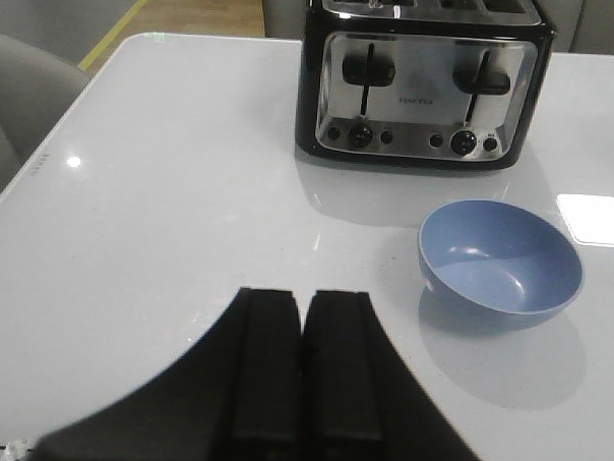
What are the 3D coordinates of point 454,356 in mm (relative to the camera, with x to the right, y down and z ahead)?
(122, 103, 417)

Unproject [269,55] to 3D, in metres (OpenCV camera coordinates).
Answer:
(-0.062, -0.293, 0.828)

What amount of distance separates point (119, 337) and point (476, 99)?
0.422m

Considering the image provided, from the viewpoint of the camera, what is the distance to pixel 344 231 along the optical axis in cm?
52.1

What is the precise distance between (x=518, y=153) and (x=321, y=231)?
255mm

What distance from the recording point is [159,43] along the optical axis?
2.782ft

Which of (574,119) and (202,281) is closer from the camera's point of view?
(202,281)

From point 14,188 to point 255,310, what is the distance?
554mm

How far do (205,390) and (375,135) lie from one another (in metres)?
0.518

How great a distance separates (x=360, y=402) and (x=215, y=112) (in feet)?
2.147

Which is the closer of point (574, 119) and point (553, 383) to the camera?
point (553, 383)

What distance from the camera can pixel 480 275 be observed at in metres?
0.477

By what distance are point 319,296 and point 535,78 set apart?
49.3 centimetres

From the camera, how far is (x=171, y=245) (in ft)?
1.637

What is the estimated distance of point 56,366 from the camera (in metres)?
0.399

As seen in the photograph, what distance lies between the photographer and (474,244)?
0.489 m

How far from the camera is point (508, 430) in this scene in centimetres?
37.3

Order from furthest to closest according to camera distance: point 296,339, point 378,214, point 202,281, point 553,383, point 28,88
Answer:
1. point 28,88
2. point 378,214
3. point 202,281
4. point 553,383
5. point 296,339

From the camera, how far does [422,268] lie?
16.93 inches

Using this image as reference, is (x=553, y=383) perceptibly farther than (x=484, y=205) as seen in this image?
No

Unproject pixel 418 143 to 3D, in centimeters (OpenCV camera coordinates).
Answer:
(12.7, -9.9, 56.9)

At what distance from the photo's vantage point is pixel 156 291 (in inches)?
17.95

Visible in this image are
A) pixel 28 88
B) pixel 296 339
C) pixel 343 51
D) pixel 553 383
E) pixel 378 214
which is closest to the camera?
pixel 296 339
